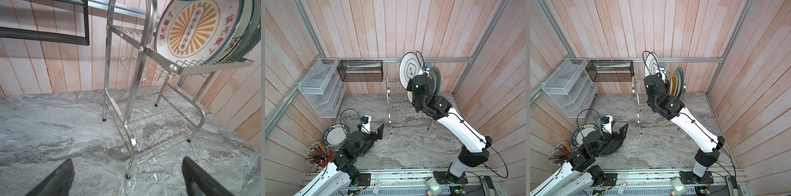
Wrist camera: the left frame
Depth-wise, along the approach, the orange-sunburst plate at pixel (x=192, y=29) lies in front of the fingers by 24.8 centimetres.
The lateral shift required before the jaws line up with the orange-sunburst plate at pixel (x=192, y=29) is 16.3 centimetres right.
The gripper's vertical error to the orange-sunburst plate at pixel (x=192, y=29), expressed in its own frame, is 11.4 centimetres up.
